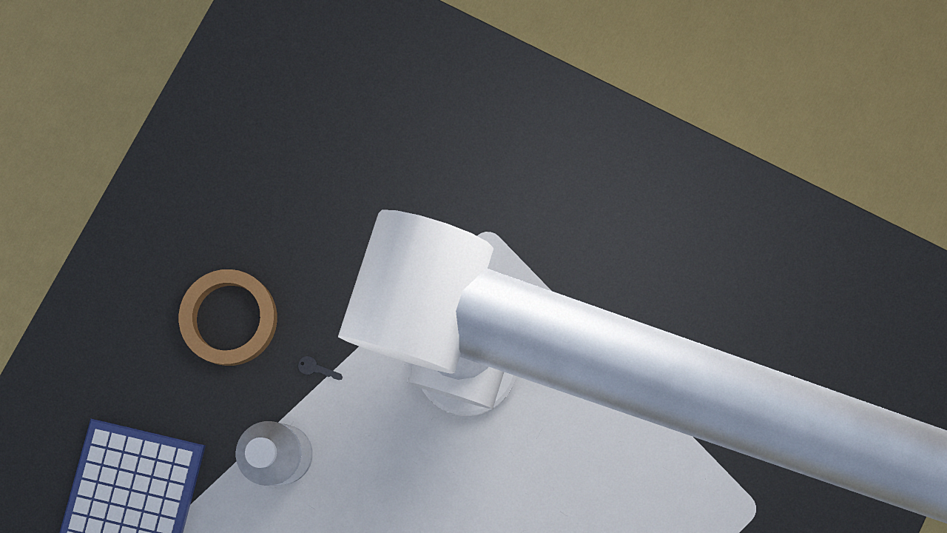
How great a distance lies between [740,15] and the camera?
2.181m

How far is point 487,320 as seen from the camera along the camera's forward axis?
2.991 ft

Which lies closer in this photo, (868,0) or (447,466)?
(447,466)

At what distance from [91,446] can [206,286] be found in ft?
0.710

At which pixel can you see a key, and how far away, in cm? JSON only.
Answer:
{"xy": [314, 367], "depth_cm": 147.4}

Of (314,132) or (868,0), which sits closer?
(314,132)

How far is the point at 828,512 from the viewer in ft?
4.757

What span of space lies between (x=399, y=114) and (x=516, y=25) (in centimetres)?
71.3

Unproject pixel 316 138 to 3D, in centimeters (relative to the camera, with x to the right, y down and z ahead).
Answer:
(-18.2, -14.8, 151.9)

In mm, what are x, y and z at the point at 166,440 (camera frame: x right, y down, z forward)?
(-339, 193, 1453)

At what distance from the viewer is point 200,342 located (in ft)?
4.787

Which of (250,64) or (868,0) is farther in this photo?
(868,0)

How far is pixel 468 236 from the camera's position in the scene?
909 mm

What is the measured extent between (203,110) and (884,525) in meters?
0.899

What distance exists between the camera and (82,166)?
2.150m

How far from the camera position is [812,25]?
2.178 meters

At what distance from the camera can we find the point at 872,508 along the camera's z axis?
145.0 centimetres

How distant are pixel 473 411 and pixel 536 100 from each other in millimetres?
369
